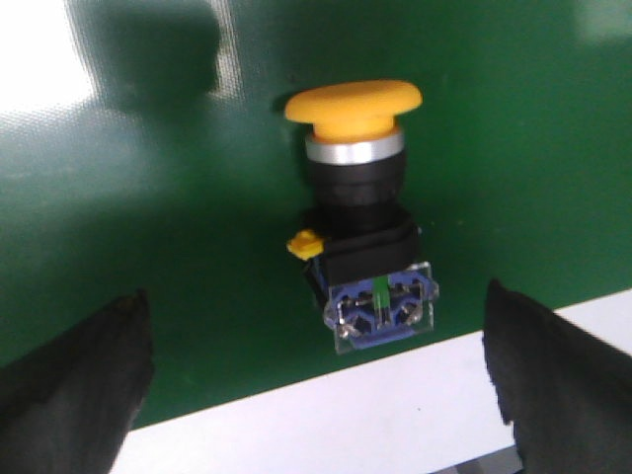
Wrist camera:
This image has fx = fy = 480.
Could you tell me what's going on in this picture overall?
A push-button switch with a wide orange cap, a black body and a see-through end section rests on a glossy green surface. Two dark, blurry gripper fingers reach in from the lower corners on either side. A white strip runs along the edge of the green surface near the bottom.
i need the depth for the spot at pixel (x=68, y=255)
roughly 6.1 inches
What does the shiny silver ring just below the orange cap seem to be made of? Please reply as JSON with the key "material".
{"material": "metal"}
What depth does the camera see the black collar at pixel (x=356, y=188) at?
roughly 5.4 inches
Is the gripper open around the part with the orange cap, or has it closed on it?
The gripper is open, with its fingers apart and not touching the part.
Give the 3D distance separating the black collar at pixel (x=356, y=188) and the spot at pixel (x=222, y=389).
roughly 3.8 inches
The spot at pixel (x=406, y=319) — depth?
roughly 6.3 inches
